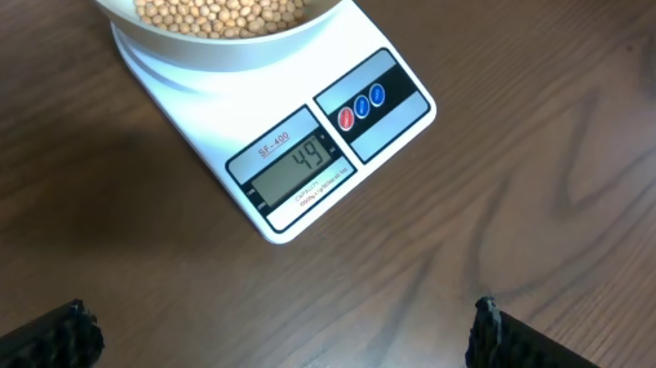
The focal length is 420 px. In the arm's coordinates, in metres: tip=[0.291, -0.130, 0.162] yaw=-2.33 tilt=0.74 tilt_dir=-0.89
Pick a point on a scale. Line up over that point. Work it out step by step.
Scale: at (388, 120)
Where the gripper would land: (251, 313)
Offset right in the picture ≈ 0.089 m
Offset up in the picture ≈ 0.127 m
Picture right, in the arm's axes = (cos(yaw), sin(yaw)) = (cos(-2.33), sin(-2.33)) = (-0.688, -0.725)
Picture up, in the arm's axes = (-sin(yaw), cos(yaw)) = (0.725, -0.688)
Move = offset right * picture right + offset up * picture up = 0.089 * (-0.688, -0.725) + 0.127 * (0.725, -0.688) = (0.031, -0.152) m
New position = tip + move = (0.291, -0.130) + (0.031, -0.152) = (0.322, -0.282) m
Distance to move = sqrt(0.031^2 + (-0.152)^2) = 0.155 m
Lined up to begin with (within 0.02 m)? 0.155 >= 0.02, so no
